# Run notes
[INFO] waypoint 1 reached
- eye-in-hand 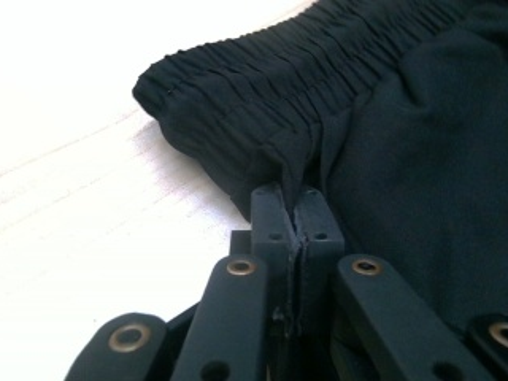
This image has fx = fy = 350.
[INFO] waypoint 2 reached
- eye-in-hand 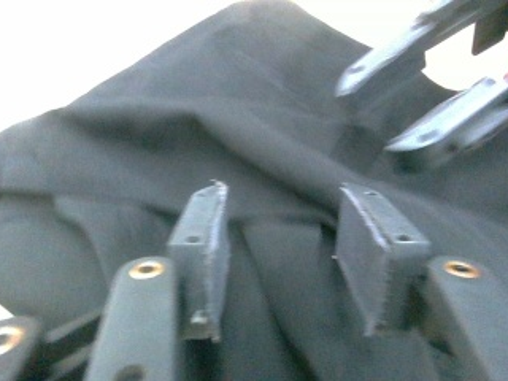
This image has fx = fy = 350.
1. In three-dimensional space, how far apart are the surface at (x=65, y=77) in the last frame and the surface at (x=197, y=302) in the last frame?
22.2 centimeters or so.
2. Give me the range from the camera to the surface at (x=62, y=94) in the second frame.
Roughly 22.6 centimeters from the viewpoint.
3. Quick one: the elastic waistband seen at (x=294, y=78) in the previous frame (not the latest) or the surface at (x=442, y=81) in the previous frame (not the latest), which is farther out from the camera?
It would be the surface at (x=442, y=81) in the previous frame (not the latest).
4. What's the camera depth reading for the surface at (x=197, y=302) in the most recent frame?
7.3 centimeters, roughly.
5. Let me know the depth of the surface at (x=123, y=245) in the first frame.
That's 11.4 centimeters.
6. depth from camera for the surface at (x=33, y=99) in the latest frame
The depth is 21.7 centimeters.
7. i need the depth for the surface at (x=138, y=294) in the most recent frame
It's roughly 6.2 centimeters from the lens.
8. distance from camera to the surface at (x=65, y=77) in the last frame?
Approximately 23.2 centimeters.
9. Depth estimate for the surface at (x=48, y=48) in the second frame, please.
Depth: 23.9 centimeters.
